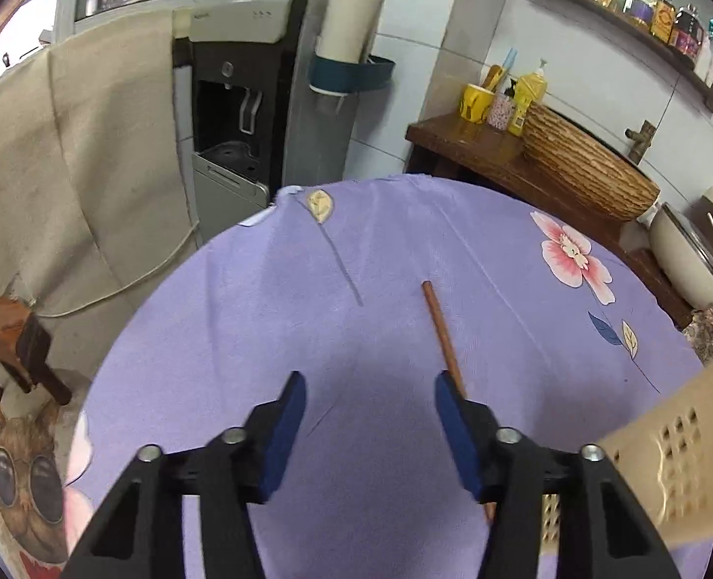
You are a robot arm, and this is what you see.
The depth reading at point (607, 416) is 187 mm.
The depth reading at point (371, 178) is 777 mm.
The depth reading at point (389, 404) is 177 mm.
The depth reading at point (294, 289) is 220 mm.
